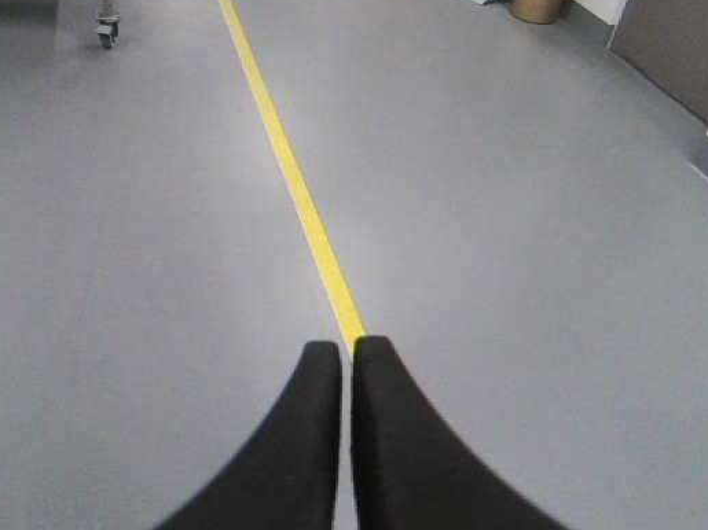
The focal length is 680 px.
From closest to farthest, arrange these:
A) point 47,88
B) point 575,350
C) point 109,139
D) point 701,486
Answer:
1. point 701,486
2. point 575,350
3. point 109,139
4. point 47,88

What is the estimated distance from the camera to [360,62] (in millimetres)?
2570

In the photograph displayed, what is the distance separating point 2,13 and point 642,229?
2321 millimetres

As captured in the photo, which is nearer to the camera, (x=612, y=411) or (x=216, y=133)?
(x=612, y=411)

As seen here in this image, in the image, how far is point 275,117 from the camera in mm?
2158

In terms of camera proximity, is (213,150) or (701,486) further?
(213,150)

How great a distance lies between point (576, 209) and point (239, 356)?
1151 mm

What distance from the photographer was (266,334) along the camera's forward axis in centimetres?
146.5

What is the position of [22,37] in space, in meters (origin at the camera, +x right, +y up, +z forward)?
(-1.149, 0.790, 2.302)

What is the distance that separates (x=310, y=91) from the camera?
7.636ft

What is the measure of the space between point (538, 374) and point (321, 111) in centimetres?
115.7

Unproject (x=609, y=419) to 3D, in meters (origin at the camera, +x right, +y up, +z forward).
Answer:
(0.529, -0.318, 1.448)

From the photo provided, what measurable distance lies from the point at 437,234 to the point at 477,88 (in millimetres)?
976

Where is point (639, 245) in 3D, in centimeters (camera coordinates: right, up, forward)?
(81.1, 5.8, 194.6)

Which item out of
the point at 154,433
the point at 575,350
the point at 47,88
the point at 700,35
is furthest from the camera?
the point at 700,35

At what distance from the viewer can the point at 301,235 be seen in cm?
172.9

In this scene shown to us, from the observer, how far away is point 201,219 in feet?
5.640

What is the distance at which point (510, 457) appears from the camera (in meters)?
1.335

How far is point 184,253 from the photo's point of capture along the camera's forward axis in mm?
1612

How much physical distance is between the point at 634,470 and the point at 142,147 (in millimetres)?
1467

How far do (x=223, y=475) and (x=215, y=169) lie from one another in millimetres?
1872

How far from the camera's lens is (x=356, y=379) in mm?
106

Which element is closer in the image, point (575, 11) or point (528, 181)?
point (528, 181)
